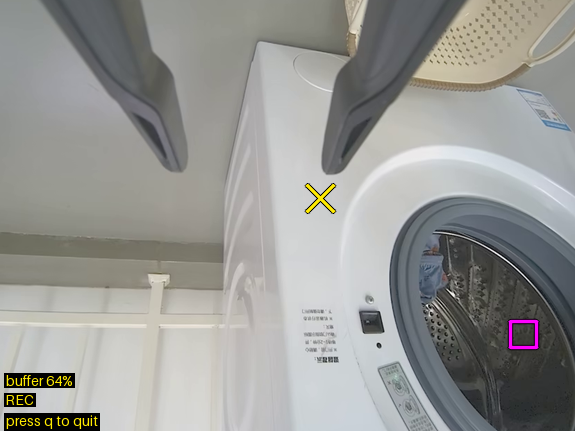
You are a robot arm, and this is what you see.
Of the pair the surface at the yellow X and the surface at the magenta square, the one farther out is the surface at the magenta square.
